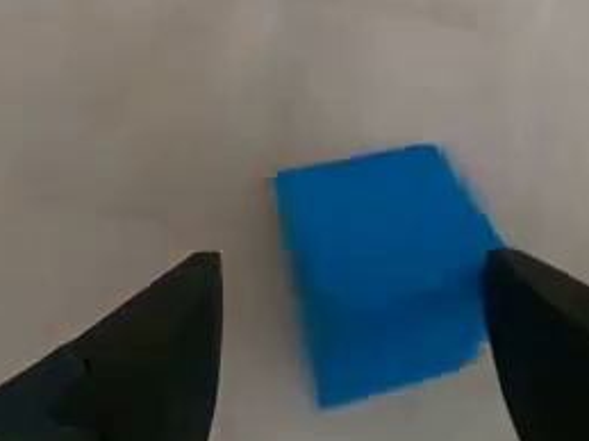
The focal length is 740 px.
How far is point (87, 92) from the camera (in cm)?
12.0
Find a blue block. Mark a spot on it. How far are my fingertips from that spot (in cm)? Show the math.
Where the fingertips would meet: at (350, 281), depth ≈ 10.9 cm
Blue block: at (392, 237), depth ≈ 11.2 cm
Ahead = object depth − fingertip depth = 11.2 − 10.9 = 0.3 cm
Right of the fingertips ≈ 0.7 cm
Down from the fingertips ≈ -0.6 cm
Straight-line distance = √(ahead² + right² + down²) = √(0.3² + 0.7² + (-0.6)²) = 1.0 cm
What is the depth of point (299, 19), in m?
0.122
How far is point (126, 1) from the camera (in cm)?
12.0
